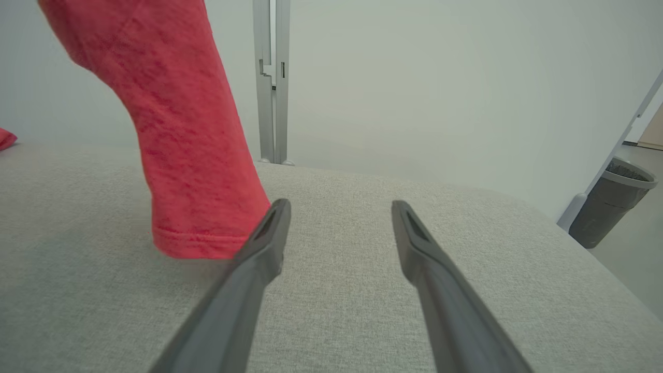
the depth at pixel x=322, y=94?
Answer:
Approx. 65.6 centimeters
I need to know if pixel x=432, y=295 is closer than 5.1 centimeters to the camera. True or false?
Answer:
False
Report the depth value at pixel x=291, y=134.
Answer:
Approx. 71.9 centimeters
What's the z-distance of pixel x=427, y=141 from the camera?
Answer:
Approx. 70.9 centimeters
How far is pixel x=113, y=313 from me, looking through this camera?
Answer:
Approx. 18.6 centimeters
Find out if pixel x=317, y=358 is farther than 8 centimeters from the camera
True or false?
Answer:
True
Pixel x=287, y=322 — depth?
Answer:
Approx. 19.7 centimeters
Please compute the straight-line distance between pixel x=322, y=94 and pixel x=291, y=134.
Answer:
Approx. 14.4 centimeters
